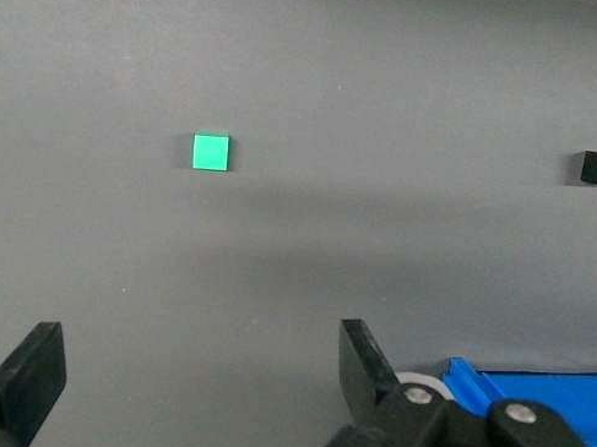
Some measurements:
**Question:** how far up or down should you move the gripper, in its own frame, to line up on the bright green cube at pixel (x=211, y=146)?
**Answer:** The gripper should go 6.0 centimeters up.

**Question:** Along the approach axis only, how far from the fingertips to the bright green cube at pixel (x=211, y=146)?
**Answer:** 34.3 centimeters along the approach axis.

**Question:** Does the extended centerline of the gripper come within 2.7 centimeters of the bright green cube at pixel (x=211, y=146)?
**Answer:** no

